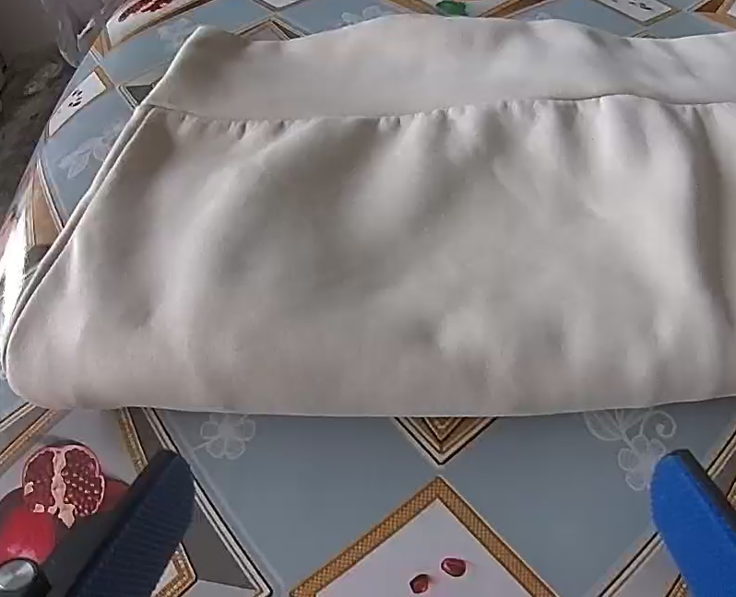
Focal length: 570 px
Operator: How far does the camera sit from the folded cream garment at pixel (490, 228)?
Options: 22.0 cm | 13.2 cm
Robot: 22.0 cm
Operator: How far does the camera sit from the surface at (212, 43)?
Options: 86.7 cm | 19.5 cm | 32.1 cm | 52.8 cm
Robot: 32.1 cm
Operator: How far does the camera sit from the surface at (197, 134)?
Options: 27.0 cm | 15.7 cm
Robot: 27.0 cm
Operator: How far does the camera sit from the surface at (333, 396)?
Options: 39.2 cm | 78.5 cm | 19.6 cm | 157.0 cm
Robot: 19.6 cm
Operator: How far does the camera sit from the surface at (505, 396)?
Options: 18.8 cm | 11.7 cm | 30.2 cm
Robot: 18.8 cm
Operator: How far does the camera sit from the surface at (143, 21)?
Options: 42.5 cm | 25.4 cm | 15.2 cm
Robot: 42.5 cm
